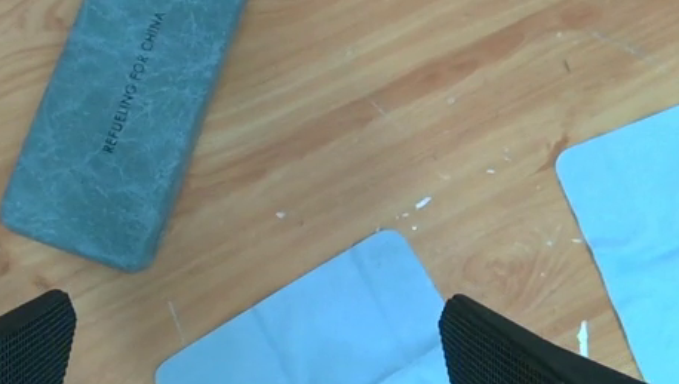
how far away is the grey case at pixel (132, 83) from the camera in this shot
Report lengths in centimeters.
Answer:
The depth is 27.0 cm.
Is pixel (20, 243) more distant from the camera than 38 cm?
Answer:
no
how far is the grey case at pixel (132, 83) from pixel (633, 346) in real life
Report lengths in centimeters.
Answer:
Around 26.9 cm.
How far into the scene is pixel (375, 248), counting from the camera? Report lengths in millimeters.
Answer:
Its depth is about 313 mm.
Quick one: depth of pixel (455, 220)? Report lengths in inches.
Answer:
Maybe 12.7 in.
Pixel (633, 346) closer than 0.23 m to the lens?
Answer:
no
